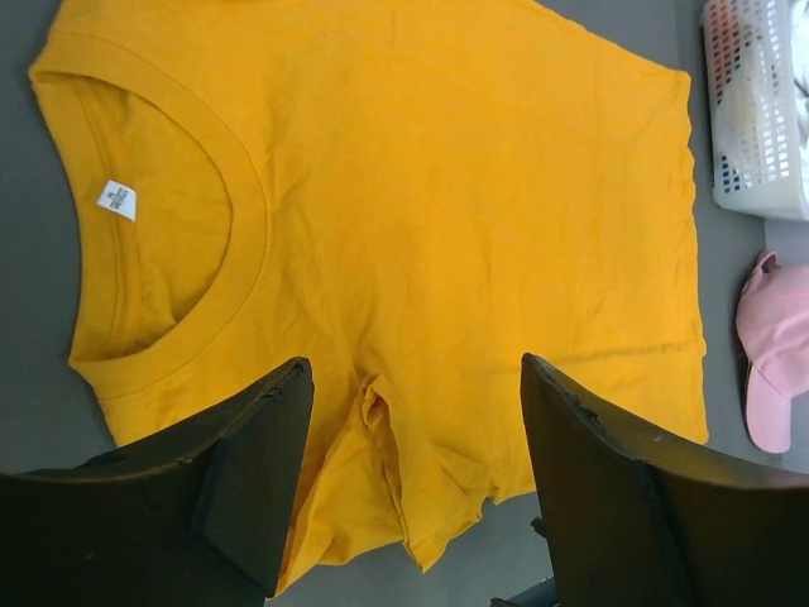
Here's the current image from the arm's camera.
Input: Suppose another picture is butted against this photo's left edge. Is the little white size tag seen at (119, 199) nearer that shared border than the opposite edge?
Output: yes
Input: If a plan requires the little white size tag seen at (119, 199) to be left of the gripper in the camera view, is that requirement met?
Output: yes
